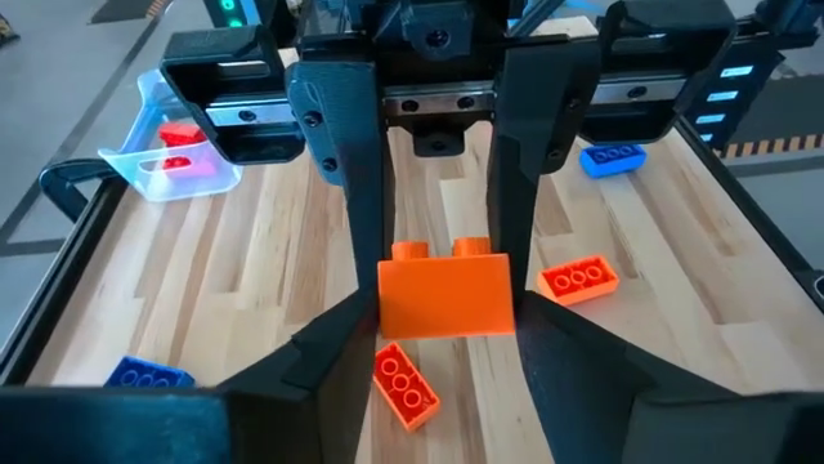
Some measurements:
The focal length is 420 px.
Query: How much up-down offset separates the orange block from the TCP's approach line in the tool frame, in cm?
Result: The tool-frame vertical offset from the gripper line to the orange block comes out to 0.6 cm up.
